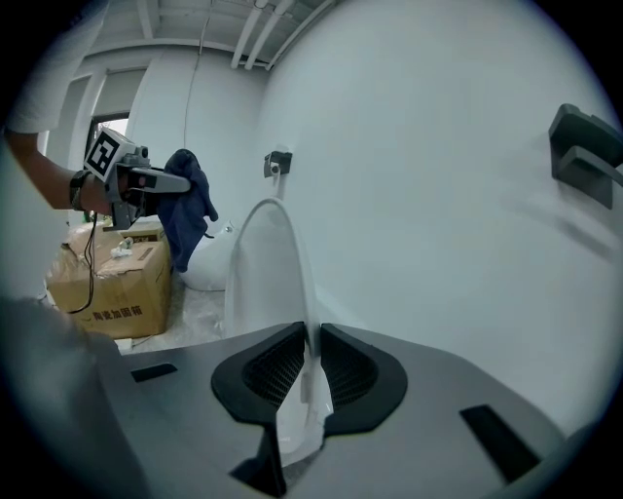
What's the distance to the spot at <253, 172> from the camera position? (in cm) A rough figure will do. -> 126 cm
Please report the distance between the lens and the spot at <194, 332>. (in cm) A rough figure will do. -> 75 cm
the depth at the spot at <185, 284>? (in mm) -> 1073 mm
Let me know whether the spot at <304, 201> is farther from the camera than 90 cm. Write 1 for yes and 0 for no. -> 0
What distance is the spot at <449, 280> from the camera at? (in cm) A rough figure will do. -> 23 cm
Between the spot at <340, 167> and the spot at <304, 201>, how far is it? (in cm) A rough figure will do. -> 23 cm
